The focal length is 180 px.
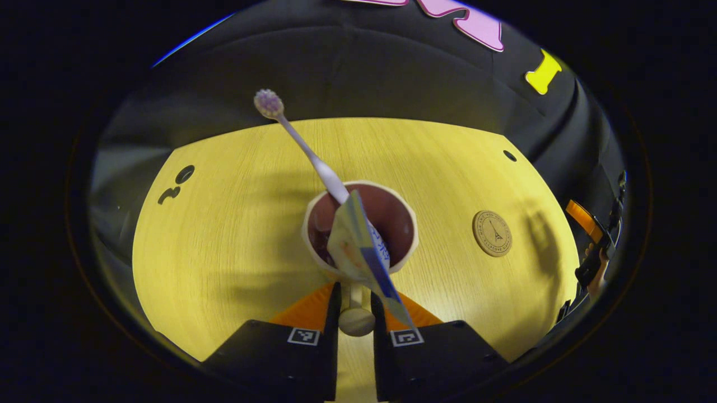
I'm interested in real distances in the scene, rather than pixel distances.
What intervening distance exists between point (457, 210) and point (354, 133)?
0.25 metres

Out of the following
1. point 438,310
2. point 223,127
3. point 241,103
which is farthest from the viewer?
point 223,127

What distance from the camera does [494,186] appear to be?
29.0cm

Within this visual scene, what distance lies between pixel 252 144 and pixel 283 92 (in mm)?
129

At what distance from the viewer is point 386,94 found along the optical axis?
0.28m

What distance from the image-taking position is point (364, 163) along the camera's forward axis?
281 millimetres

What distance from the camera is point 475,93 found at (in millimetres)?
268

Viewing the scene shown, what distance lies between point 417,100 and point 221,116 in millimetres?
408

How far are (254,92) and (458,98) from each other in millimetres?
423

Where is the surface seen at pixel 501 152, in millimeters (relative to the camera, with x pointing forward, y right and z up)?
(381, 424, 186)

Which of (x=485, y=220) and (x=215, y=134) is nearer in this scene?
(x=485, y=220)

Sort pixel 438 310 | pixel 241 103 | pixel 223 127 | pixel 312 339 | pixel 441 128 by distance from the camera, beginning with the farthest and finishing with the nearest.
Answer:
pixel 441 128 > pixel 223 127 > pixel 241 103 > pixel 438 310 > pixel 312 339

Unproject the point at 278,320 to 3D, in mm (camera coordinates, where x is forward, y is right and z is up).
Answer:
(78, -47, -75)

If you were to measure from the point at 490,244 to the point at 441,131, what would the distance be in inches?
12.77

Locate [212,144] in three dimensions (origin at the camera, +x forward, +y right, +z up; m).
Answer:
(0.285, -0.334, 0.166)

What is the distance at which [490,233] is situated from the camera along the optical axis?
0.740ft

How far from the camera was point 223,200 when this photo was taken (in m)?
0.21

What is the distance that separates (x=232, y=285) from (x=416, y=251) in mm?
229

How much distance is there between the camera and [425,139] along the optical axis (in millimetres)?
345

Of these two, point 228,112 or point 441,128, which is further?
point 441,128

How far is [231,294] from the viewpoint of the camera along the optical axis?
0.15 metres

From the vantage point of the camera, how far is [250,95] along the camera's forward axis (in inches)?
8.66
